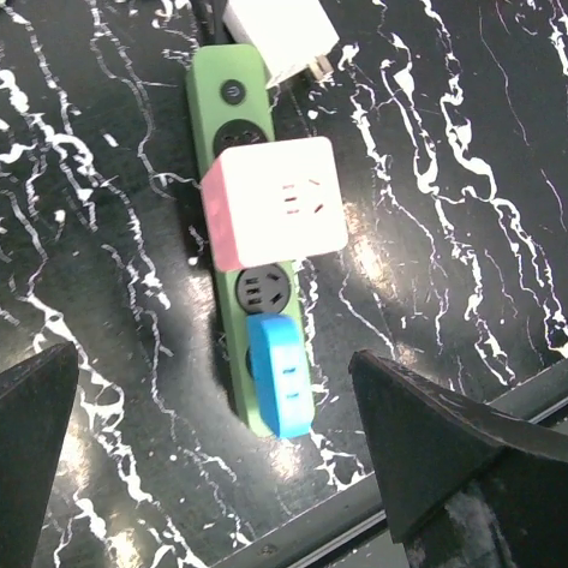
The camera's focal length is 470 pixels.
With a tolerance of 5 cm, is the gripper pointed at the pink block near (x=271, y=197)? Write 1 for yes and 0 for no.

1

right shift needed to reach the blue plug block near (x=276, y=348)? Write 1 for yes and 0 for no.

1

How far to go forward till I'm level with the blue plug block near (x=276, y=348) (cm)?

4.9 cm

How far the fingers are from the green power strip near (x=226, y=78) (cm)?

20.9 cm

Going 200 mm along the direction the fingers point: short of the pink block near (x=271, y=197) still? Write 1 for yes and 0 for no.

0

